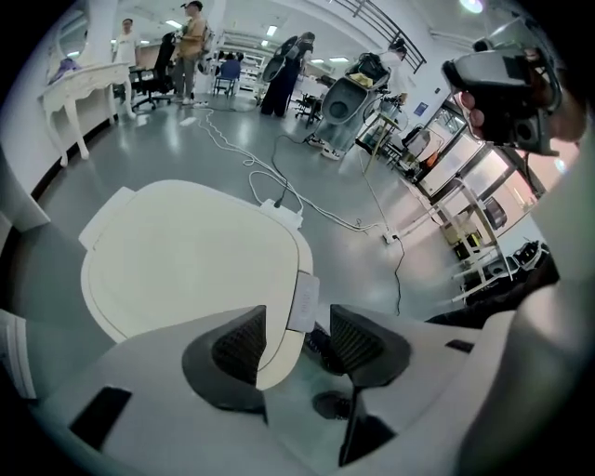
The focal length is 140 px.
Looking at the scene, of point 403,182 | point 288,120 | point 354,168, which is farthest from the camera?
point 403,182

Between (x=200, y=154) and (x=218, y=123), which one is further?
(x=218, y=123)

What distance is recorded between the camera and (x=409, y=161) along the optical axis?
3449 mm

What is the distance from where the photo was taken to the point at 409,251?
41.50 inches

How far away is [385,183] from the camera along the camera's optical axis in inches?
73.44

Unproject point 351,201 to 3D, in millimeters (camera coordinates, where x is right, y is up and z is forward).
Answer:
(441, 305, 1112)

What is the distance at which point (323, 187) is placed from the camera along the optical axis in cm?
106.7

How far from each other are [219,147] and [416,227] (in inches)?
87.40

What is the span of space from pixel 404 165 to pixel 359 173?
3.417 meters

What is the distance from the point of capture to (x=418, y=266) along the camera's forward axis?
993 millimetres

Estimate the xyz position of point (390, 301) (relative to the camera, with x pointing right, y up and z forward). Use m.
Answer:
(0.520, -0.367, 0.682)

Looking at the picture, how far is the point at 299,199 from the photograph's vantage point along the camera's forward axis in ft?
2.846

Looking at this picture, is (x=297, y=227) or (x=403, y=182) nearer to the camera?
(x=297, y=227)

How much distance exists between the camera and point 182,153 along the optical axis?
28.95 inches

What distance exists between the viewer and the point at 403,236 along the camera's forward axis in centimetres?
116.4

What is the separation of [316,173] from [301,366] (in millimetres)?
1285

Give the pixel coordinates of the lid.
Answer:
(187,261)

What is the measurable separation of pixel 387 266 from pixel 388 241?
235 millimetres
